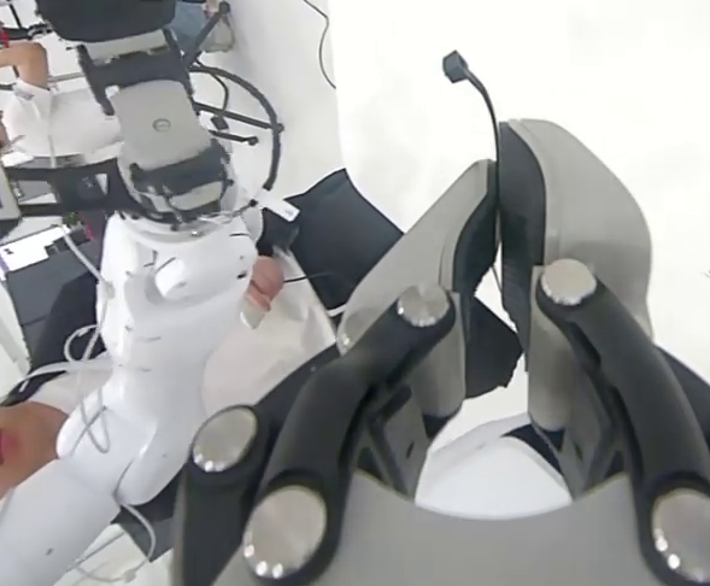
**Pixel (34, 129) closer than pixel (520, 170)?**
No.

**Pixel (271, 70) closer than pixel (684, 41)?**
No.

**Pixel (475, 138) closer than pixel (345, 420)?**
No.

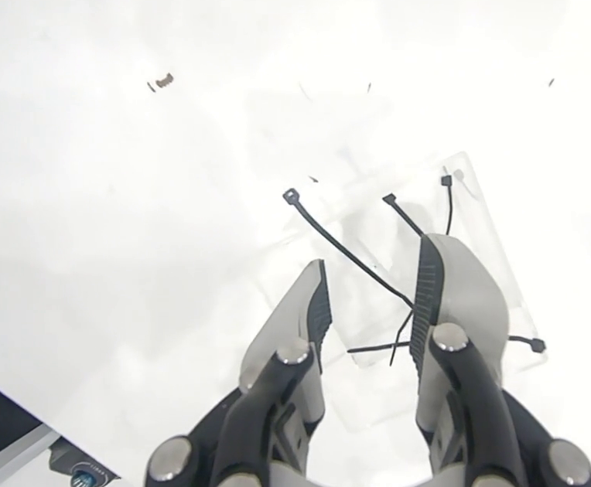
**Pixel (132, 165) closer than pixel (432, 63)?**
No.

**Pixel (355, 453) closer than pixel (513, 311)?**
No.

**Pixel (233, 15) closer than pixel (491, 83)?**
No.

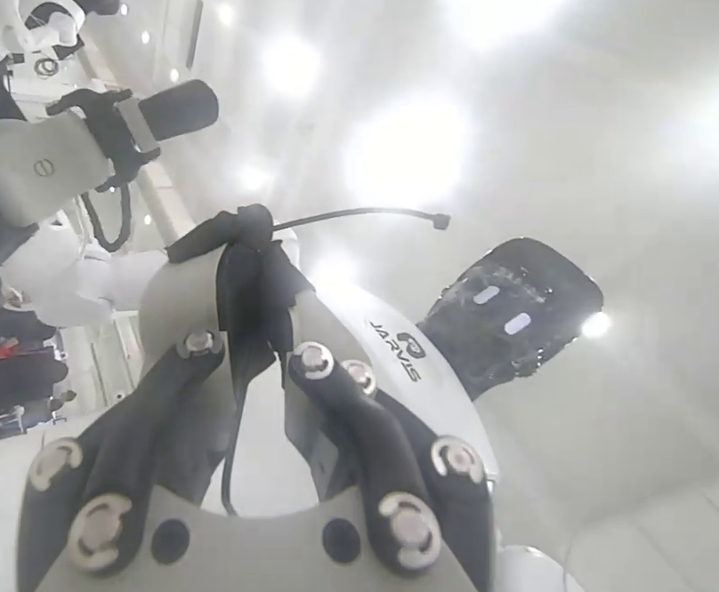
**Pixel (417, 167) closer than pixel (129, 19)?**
Yes.

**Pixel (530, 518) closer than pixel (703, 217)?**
No.

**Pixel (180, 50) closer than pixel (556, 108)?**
No.

